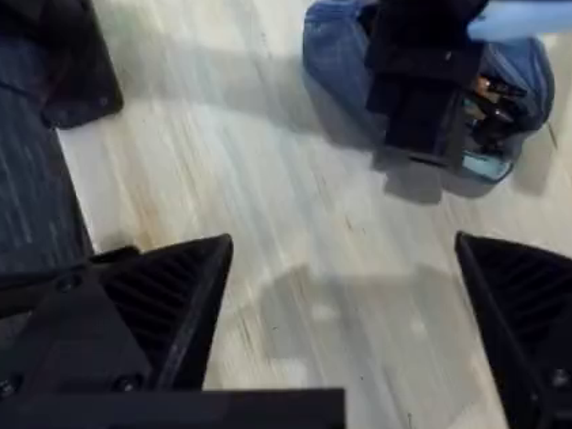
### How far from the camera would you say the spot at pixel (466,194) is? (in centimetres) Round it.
I'd estimate 46 cm.

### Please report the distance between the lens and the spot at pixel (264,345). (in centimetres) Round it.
The spot at pixel (264,345) sits about 47 cm away.

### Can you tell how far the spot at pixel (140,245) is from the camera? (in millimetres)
Depth: 493 mm.

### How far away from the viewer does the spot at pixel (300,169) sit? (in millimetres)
The spot at pixel (300,169) sits about 476 mm away.

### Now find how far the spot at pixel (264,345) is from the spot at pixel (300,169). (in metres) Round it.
Close to 0.17 m.

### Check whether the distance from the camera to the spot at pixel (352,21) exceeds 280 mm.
Yes.

